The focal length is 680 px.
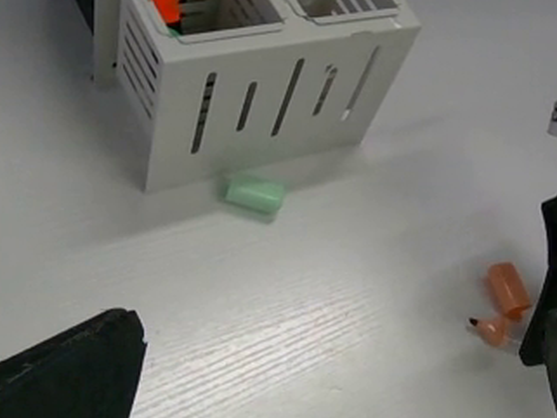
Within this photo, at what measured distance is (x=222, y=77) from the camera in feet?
1.38

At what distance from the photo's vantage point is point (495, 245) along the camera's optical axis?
541 millimetres

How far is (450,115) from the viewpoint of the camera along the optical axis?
618 millimetres

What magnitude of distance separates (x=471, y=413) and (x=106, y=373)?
14.57 inches

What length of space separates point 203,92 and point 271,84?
48mm

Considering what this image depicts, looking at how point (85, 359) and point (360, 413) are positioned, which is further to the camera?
point (360, 413)

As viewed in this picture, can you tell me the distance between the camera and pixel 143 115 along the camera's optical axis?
488mm

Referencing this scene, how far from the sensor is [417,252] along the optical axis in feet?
1.70

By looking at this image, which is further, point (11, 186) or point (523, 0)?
point (523, 0)

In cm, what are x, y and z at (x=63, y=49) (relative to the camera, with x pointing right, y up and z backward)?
(-16.3, 12.1, -55.1)

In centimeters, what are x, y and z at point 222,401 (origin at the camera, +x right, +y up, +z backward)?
(-3.4, -11.8, -41.8)

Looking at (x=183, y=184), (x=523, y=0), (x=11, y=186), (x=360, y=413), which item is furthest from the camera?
(x=523, y=0)

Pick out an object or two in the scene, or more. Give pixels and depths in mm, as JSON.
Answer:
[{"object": "uncapped orange highlighter", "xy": [490, 332], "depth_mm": 481}, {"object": "green cap", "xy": [255, 193], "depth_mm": 492}]

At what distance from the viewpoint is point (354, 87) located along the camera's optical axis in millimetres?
498

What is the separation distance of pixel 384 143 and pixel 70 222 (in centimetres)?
26.0

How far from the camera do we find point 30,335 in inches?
16.41

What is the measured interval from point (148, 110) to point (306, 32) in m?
0.12

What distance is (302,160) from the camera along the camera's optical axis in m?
0.54
